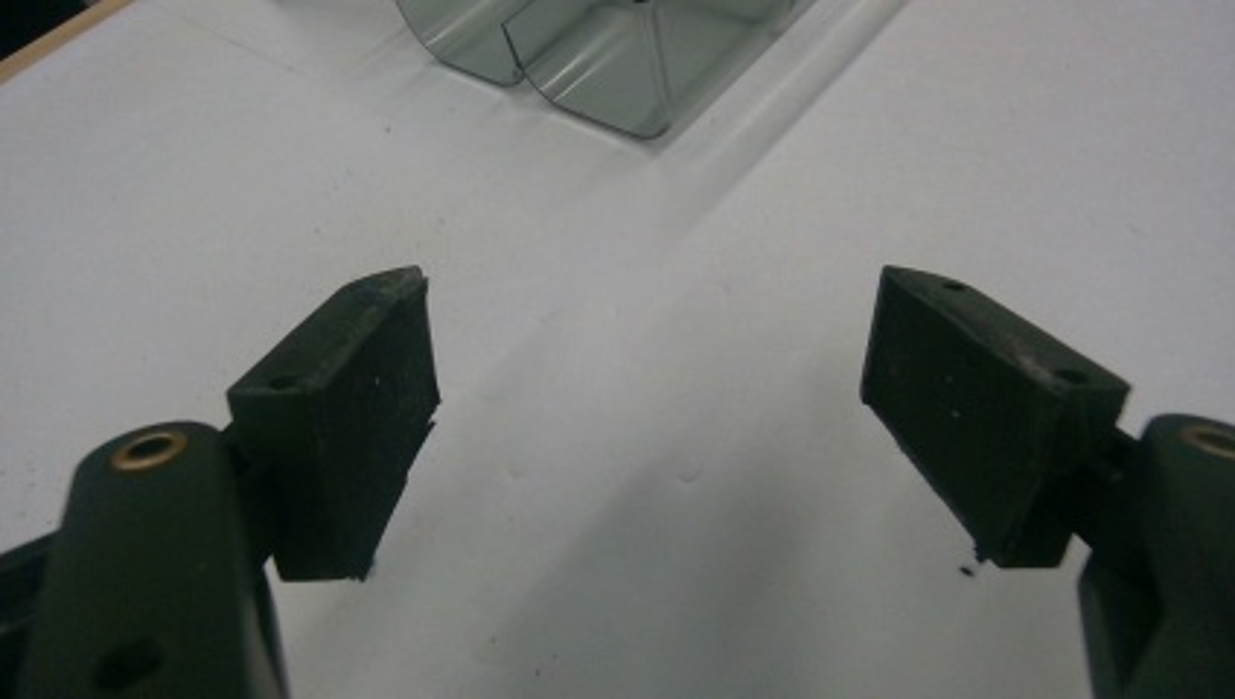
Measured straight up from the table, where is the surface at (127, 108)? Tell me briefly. Relative to the table, the height of the surface at (127, 108) is 0.0 centimetres.
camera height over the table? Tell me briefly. The camera is 12.0 centimetres above the table.
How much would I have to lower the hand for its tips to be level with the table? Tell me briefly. To bring its tips level with the table, the hand must descend 3.3 centimetres.
